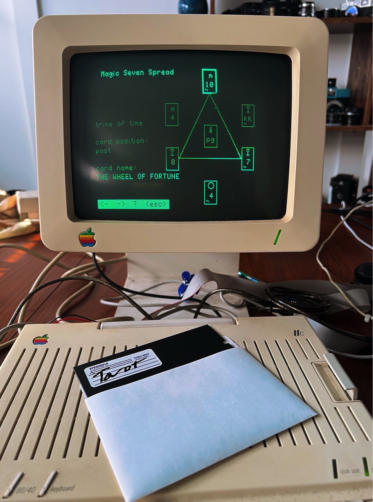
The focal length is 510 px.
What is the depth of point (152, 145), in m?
0.425
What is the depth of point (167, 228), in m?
0.427
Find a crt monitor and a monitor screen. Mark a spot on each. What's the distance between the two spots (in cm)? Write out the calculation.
Crt monitor: at (180, 131), depth ~ 42.5 cm
Monitor screen: at (179, 135), depth ~ 42.5 cm
Difference in the image plane ~ 0.3 cm
Depth difference = 42.5 - 42.5 = 0.0 cm
Straight-line distance = sqrt(difference in the image plane**2 + depth difference**2) = sqrt(0.3**2 + 0.0**2) = 0.3 cm
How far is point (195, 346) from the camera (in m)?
0.373
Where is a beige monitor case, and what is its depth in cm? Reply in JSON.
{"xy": [181, 36], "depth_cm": 40.1}
